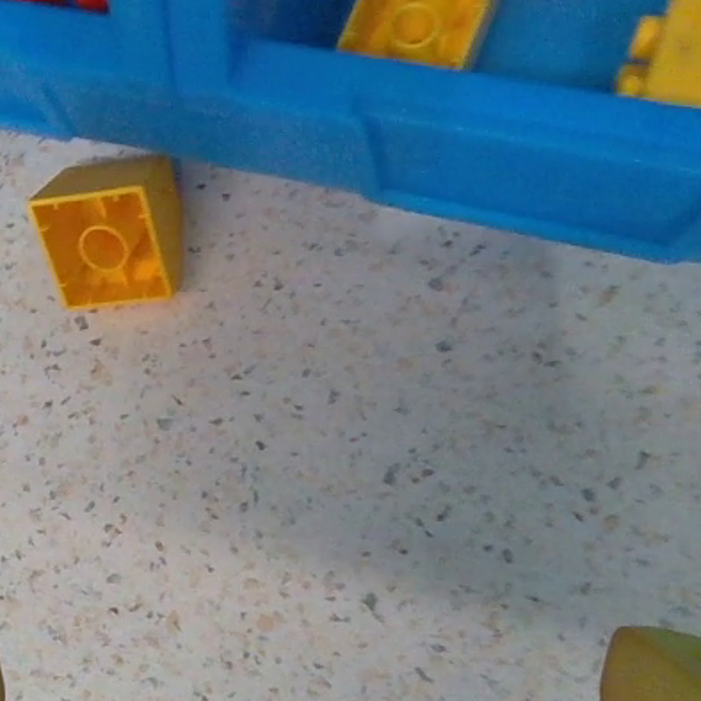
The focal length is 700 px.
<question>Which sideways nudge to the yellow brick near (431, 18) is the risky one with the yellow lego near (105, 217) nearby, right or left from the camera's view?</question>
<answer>left</answer>
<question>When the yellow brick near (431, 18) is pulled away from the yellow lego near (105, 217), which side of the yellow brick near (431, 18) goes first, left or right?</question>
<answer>right</answer>
